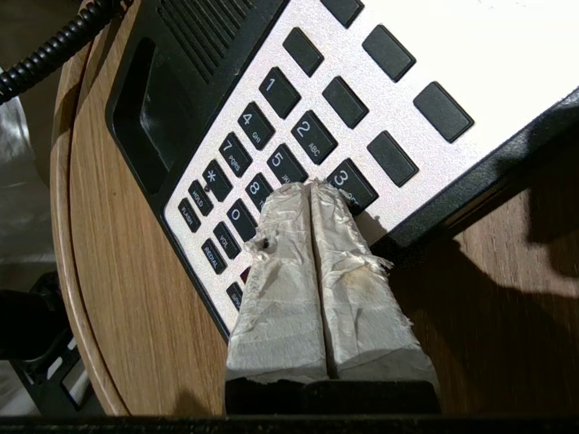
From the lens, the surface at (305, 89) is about 12.2 centimetres away.
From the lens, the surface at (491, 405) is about 14.2 centimetres away.
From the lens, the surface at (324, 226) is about 10.0 centimetres away.
